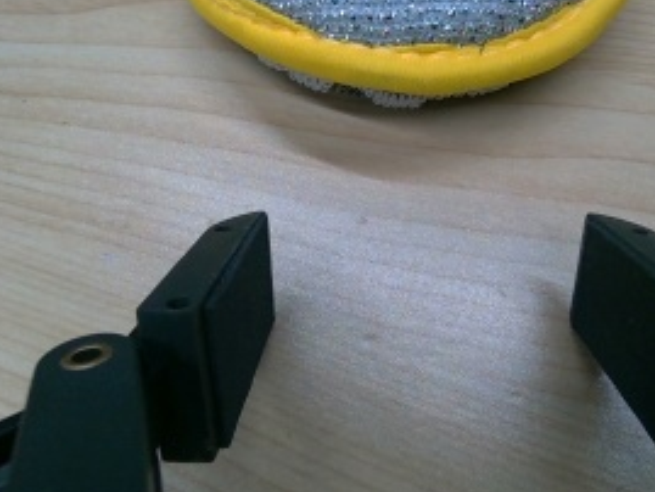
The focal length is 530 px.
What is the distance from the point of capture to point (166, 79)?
0.14m

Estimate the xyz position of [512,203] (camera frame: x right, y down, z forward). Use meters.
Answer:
(0.043, -0.010, 0.118)

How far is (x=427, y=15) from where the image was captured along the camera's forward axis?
108 millimetres

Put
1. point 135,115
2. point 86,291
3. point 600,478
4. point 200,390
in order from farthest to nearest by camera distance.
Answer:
point 135,115, point 86,291, point 600,478, point 200,390

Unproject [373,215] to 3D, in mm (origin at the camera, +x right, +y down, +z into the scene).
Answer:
(11, -7, 120)

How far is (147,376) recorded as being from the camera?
0.07m

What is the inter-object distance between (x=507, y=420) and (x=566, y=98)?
8.3cm

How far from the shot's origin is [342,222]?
120 mm

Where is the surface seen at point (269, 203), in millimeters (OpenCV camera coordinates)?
(-13, -10, 124)

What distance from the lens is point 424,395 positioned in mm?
101

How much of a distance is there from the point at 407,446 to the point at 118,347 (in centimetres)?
5.6

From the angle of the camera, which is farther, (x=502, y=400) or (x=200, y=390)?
(x=502, y=400)

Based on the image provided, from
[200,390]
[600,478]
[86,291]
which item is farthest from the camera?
[86,291]

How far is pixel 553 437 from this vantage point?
96 mm

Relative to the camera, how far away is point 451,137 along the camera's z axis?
128 millimetres

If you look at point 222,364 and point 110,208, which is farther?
point 110,208

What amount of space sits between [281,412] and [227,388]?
3.3cm

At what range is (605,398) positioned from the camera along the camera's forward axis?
0.10 metres

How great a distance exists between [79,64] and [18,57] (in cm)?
1.8

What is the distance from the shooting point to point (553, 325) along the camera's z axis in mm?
105

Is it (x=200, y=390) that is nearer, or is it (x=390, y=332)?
(x=200, y=390)

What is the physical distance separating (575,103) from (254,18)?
0.269 feet

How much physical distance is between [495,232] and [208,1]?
0.283ft
